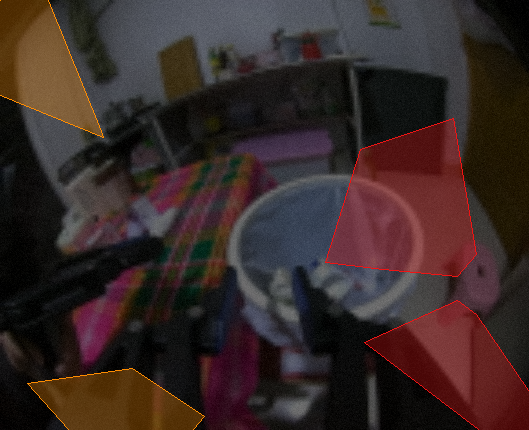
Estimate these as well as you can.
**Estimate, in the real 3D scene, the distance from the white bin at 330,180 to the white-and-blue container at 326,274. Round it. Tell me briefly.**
I'd say 0.15 m.

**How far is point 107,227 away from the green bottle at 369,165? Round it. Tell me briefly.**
I'd say 1.08 m.

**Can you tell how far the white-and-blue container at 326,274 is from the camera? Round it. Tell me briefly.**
0.28 m from the camera.

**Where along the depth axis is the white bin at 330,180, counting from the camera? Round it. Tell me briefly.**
Estimated at 0.31 m.

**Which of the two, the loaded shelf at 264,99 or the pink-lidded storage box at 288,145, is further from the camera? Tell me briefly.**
I'd go with the loaded shelf.

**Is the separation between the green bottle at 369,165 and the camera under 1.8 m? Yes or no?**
yes

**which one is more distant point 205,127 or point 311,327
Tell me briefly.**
The more distant is point 205,127.

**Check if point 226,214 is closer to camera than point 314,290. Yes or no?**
no

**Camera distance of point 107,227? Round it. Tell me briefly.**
About 0.31 m from the camera.

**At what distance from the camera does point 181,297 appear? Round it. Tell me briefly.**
I'd estimate 0.22 m.

